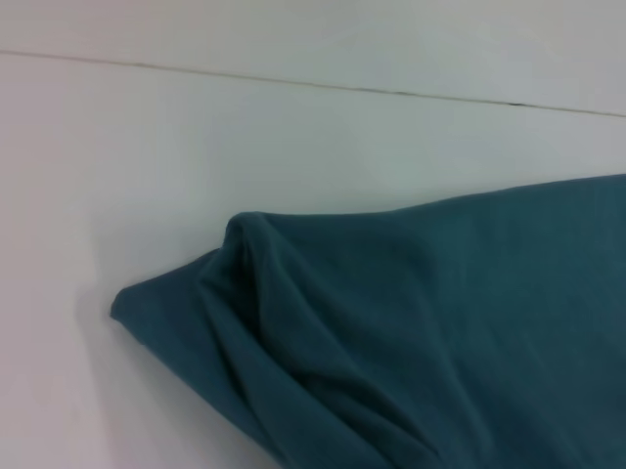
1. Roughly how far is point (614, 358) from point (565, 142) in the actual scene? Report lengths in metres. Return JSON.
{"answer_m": 0.189}
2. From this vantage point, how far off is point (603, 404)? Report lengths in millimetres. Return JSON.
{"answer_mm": 312}
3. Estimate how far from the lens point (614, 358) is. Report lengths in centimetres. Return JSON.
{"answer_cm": 33.6}
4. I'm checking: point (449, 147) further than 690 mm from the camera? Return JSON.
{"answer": false}
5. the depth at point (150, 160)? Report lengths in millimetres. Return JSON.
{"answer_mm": 286}
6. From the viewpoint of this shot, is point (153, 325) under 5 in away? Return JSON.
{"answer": false}
